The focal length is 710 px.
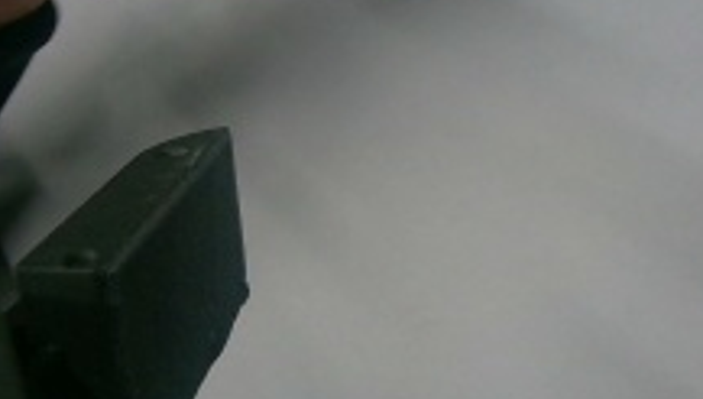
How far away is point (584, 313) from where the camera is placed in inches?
7.22

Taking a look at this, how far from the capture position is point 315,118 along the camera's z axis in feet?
0.909

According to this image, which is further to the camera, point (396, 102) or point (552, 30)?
point (396, 102)

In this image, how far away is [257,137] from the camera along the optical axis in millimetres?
290

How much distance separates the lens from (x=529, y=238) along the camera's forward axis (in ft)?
0.666

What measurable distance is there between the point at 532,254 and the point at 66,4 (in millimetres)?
350

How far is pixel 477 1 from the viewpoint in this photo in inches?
10.24

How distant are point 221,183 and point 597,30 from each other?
17.0cm

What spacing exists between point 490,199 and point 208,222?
0.451 ft

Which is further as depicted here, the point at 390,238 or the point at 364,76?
the point at 364,76

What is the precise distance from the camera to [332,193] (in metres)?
0.254

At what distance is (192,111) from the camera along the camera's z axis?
1.055ft

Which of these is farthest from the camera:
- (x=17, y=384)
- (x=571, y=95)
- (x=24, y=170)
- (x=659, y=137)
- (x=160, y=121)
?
(x=24, y=170)

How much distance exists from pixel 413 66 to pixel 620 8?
0.077m

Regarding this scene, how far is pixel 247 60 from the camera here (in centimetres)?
31.9

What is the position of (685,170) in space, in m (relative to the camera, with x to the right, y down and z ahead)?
(0.093, -0.008, 0.186)

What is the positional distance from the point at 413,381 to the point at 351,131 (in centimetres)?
10.0

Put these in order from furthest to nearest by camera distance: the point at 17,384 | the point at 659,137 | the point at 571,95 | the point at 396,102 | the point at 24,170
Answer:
the point at 24,170 → the point at 396,102 → the point at 571,95 → the point at 659,137 → the point at 17,384

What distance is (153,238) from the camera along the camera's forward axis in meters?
0.078

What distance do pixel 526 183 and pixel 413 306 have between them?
0.051 m

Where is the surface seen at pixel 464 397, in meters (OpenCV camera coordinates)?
(0.031, 0.054, 0.191)

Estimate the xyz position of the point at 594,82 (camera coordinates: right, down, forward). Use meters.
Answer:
(0.078, -0.037, 0.216)

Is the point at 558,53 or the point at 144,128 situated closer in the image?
the point at 558,53
